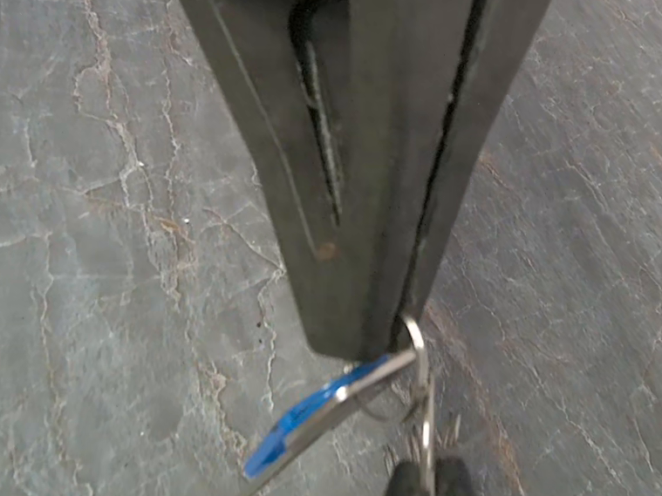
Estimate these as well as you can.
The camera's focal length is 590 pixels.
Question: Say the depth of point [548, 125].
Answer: 391 mm

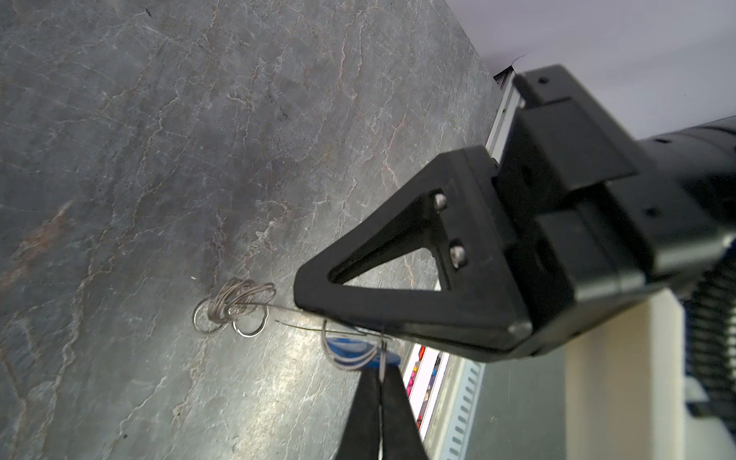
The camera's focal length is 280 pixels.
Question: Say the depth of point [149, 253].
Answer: 195 mm

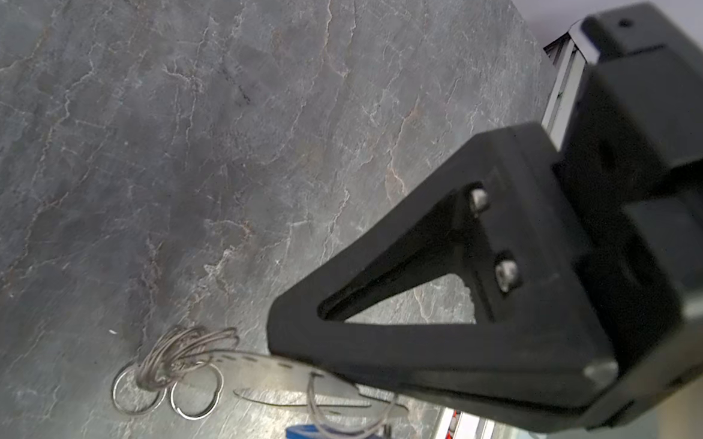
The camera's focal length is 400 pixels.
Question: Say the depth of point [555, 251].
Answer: 88 mm

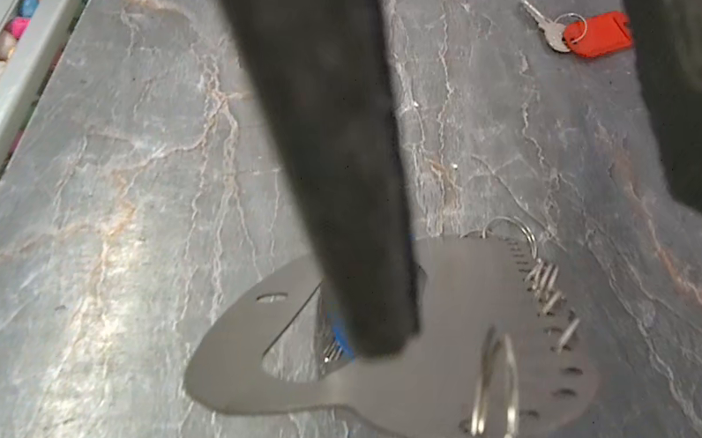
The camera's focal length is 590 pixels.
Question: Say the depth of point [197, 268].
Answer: 229 mm

